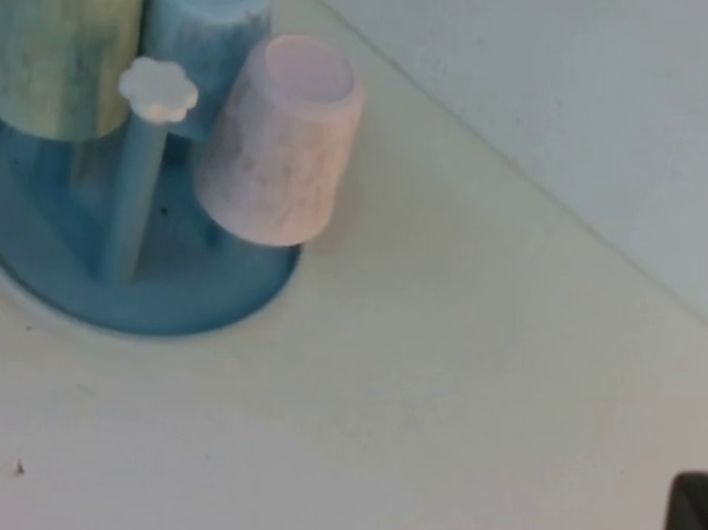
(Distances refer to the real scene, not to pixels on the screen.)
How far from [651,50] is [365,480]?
331 mm

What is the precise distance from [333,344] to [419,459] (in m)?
0.082

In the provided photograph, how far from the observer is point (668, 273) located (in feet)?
2.173

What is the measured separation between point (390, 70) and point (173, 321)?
0.965ft

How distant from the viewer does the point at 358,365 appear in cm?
51.6

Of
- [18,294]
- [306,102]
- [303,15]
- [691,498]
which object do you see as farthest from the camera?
[303,15]

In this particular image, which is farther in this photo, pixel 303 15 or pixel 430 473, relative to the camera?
pixel 303 15

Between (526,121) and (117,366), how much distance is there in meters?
0.353

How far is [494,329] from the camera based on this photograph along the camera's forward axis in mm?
572

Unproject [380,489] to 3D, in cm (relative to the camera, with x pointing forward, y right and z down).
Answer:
(47.5, 1.4, 12.0)

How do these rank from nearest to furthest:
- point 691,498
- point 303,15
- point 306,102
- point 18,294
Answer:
point 691,498 → point 306,102 → point 18,294 → point 303,15

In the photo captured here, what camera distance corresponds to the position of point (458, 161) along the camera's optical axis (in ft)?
2.143

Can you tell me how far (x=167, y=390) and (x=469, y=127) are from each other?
1.082ft

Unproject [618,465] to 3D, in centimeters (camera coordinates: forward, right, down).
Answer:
(54.4, 16.2, 12.3)

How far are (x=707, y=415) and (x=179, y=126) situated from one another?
39.1 centimetres

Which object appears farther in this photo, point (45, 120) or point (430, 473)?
point (430, 473)

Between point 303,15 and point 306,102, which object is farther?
point 303,15

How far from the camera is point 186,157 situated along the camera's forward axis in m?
0.538

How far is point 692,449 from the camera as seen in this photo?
574mm

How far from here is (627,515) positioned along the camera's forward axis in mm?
524

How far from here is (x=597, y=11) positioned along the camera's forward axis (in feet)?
1.921

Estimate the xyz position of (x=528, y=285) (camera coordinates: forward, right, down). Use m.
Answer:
(0.607, 0.119, 0.014)

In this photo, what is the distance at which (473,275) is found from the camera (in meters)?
0.593
